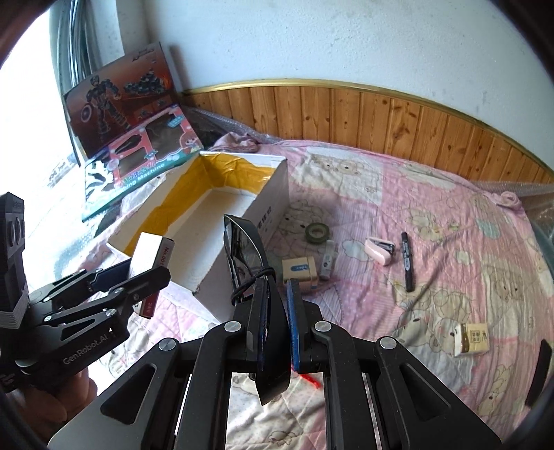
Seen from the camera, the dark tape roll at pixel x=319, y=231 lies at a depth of 42 centimetres.
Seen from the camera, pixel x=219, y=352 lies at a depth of 6 centimetres.
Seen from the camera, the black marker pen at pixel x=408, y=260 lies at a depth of 34 centimetres.
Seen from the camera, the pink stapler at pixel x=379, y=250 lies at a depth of 35 centimetres.
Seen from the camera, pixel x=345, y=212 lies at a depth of 45 centimetres.
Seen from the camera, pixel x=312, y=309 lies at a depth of 9 centimetres.
